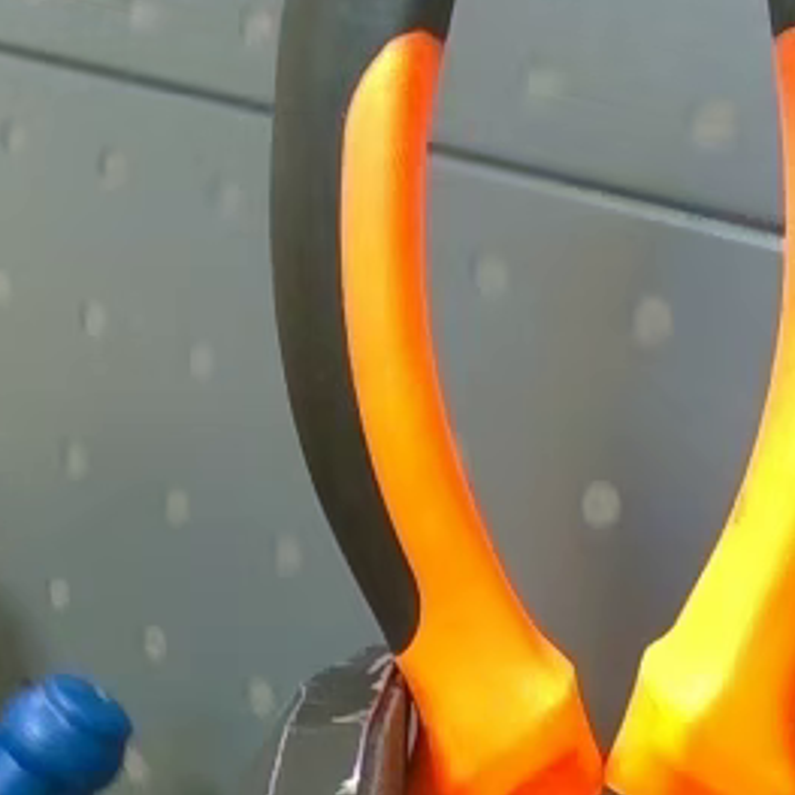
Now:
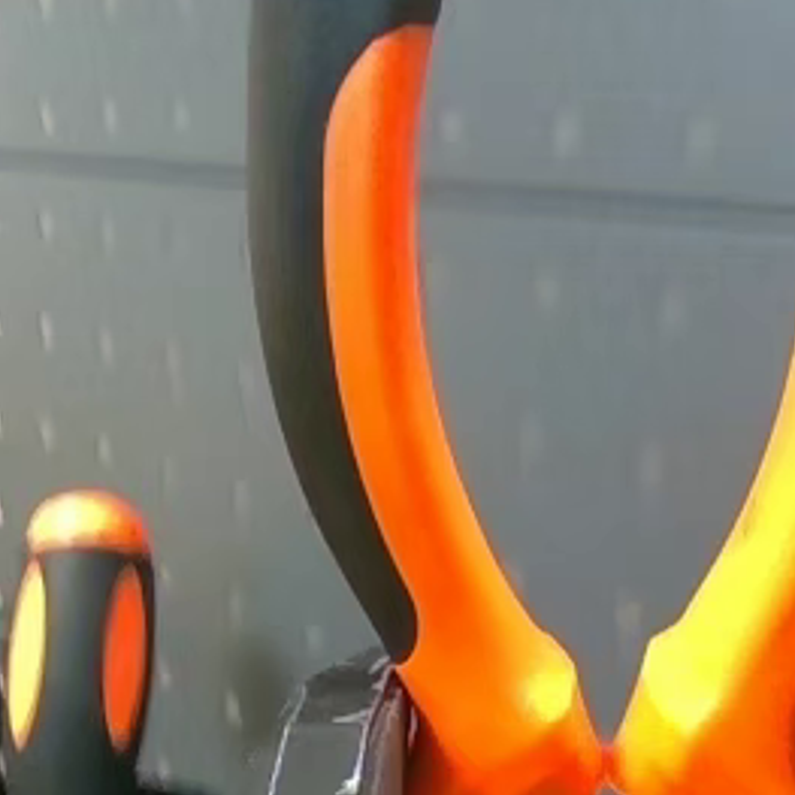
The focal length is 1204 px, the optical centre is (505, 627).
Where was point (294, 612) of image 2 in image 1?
[39, 562]
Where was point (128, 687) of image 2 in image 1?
out of view
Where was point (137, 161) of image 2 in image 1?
out of view
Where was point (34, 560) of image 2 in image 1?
out of view
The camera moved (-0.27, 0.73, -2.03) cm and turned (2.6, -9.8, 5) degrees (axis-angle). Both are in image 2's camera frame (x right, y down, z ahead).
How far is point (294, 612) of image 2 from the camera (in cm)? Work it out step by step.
In image 1: (39, 562)
Lens distortion: small
Corrected for the turn = (39, 562) rotated by (-2.6, 9.8, -5) degrees = (262, 649)
Parallax in y = 649 - 612 = 37 px
Pixels from centre = 649 - 627 = 22 px
Depth = (focal length * move down - pixels from centre * move ahead) / parallax = (1204 * 0.73 - 22 * (-2.03)) / 37 = (878.92 - (-44.66)) / 37 = 923.58 / 37 = 25.0 cm
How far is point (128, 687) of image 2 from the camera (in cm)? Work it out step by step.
In image 1: out of view, so can't triangulate
Depth by eye ~ 20.7 cm
